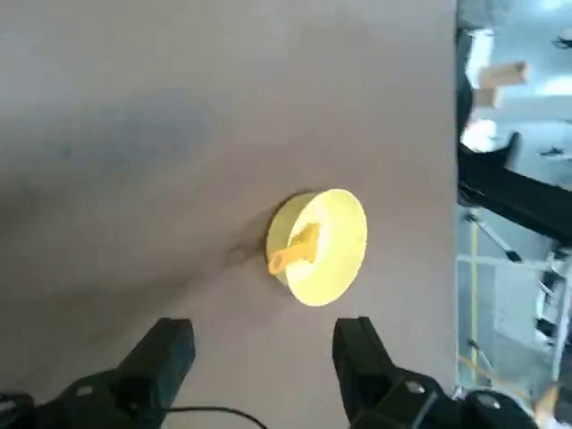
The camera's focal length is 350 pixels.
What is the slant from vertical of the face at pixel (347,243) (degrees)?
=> 23 deg.
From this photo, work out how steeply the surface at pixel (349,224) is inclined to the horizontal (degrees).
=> 68 deg.
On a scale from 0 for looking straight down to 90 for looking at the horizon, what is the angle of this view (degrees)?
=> 43 deg.
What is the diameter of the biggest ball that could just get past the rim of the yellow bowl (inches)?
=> 4 inches.
